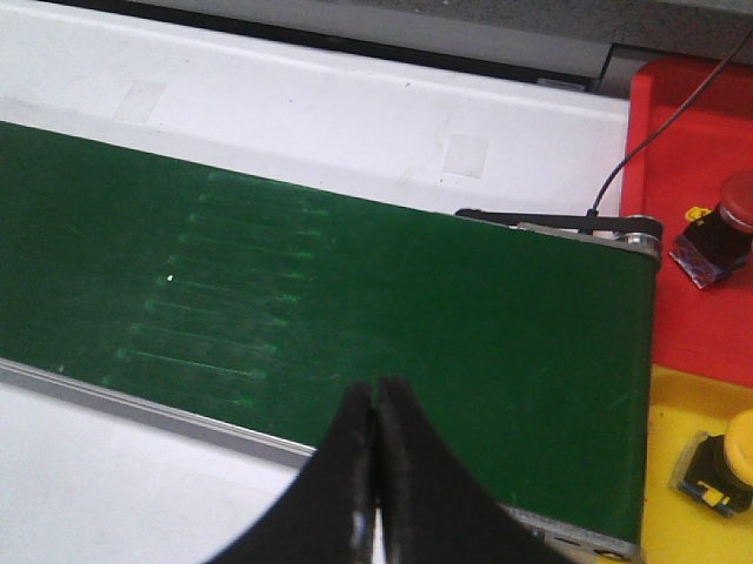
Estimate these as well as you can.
> Lateral offset, tool tip to the belt located at [354, 270]? Roughly is fine.
I'd say 14 millimetres to the left.
> how far is the red button located at [735, 206] in front of gripper along the direction its pointing
Roughly is fine.
222 millimetres from the fingertips.
> gripper cam: up or down to line up with the yellow button located at [735, 451]?
Should be down.
> Which way should I jog the tool to line it up with the yellow button located at [735, 451], left or right?
The yellow button located at [735, 451]? right.
> What's the sideways correction so the jaws line up with the red button located at [735, 206]? Roughly is fine.
Around 199 millimetres to the right.
> If I wanted my jaws lined up with the yellow tray located at [694, 405], how far would I slide sideways? Roughly is fine.
184 millimetres to the right to line up with the yellow tray located at [694, 405].
> How far forward, along the gripper's axis, is the yellow tray located at [694, 405] from the tips of the jaws? Roughly is fine.
About 195 millimetres, forward only.
